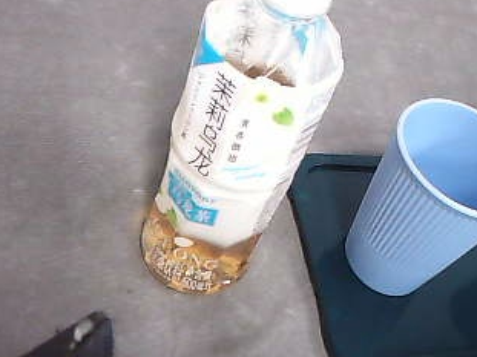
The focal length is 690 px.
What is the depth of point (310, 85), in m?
0.282
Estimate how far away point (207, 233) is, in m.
0.346
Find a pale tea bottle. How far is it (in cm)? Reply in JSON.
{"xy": [243, 138], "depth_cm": 29.4}
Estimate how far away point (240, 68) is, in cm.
27.4
